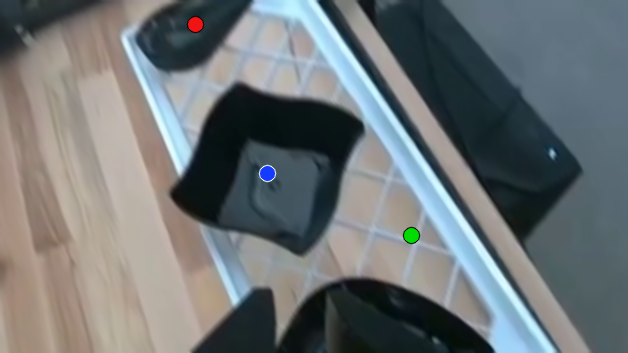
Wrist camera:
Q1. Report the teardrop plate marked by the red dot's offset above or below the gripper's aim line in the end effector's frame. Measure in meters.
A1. Should be 0.057 m up.

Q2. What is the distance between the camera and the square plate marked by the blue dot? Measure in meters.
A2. Maybe 0.323 m.

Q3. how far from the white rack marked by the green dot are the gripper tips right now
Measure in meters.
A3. It's 0.217 m.

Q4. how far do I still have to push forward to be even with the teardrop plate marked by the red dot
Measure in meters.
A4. Looks like 0.293 m.

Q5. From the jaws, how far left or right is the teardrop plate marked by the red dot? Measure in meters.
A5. 0.050 m to the left, more or less.

